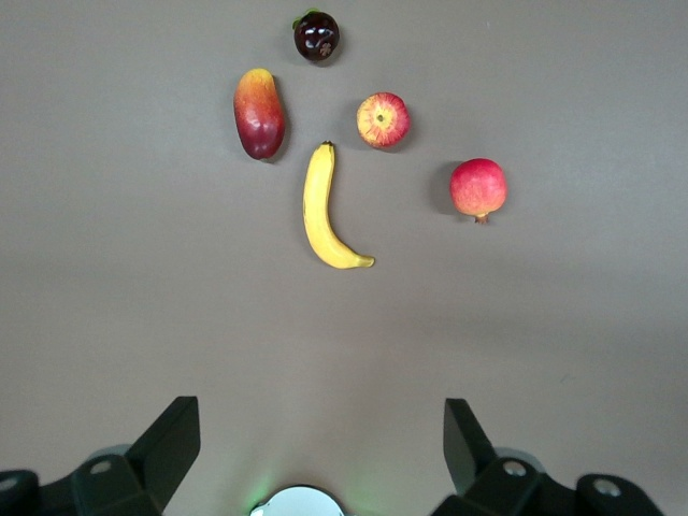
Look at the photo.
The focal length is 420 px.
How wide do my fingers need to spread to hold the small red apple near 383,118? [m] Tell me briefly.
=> Roughly 0.069 metres.
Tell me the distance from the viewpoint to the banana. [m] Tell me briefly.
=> 0.609 metres from the camera.
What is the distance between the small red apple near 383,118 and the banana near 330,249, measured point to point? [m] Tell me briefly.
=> Straight line: 0.195 metres.
